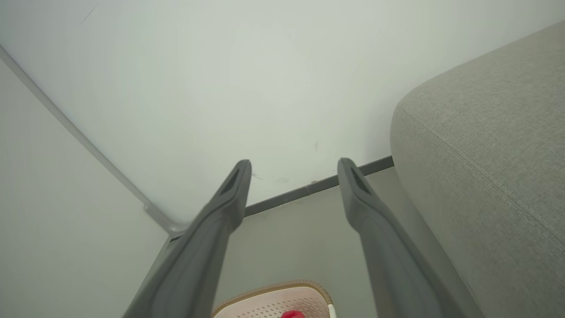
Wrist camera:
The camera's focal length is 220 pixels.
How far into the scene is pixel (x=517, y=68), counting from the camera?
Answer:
Measured from the camera, pixel (x=517, y=68) is 0.302 m away.
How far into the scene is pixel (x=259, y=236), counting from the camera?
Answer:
Measured from the camera, pixel (x=259, y=236) is 0.862 m away.
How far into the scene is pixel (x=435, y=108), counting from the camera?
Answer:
Measured from the camera, pixel (x=435, y=108) is 0.357 m away.
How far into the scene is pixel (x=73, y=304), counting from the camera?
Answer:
Measured from the camera, pixel (x=73, y=304) is 0.596 m away.
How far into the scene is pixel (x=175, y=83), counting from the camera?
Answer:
Measured from the camera, pixel (x=175, y=83) is 0.683 m away.
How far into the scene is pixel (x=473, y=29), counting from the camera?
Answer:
Measured from the camera, pixel (x=473, y=29) is 0.554 m away.
